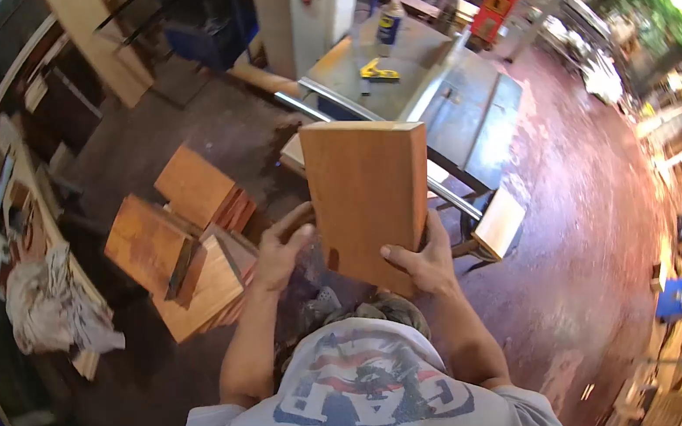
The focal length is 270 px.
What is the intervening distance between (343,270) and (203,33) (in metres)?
1.844

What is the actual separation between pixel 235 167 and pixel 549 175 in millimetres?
2284

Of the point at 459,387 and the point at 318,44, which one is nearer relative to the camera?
the point at 459,387

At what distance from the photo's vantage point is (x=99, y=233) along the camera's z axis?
1.637 metres

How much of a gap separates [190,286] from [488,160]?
0.891 m

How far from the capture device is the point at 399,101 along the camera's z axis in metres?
0.655

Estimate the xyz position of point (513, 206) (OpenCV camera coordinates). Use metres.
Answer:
(0.763, -0.026, 1.017)

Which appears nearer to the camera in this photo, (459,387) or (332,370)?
(459,387)

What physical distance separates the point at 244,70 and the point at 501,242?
5.747ft

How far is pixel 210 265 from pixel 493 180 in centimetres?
79.5

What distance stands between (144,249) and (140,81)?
1.741 metres

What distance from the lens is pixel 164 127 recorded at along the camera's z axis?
1.563m

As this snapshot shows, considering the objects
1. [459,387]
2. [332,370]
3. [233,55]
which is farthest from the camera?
[233,55]

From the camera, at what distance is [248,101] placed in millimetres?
1558

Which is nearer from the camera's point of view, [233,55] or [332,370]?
[332,370]

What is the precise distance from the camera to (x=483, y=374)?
0.328 m

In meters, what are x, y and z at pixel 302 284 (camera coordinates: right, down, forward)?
(-0.199, 0.370, 1.346)

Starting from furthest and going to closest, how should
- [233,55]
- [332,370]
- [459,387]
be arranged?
1. [233,55]
2. [332,370]
3. [459,387]

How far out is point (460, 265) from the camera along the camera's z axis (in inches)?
54.49

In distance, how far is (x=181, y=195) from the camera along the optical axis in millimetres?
749

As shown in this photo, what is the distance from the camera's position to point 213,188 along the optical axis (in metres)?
0.733

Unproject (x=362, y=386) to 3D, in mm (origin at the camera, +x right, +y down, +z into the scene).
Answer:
(25, 204, 269)

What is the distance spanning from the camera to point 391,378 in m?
0.274
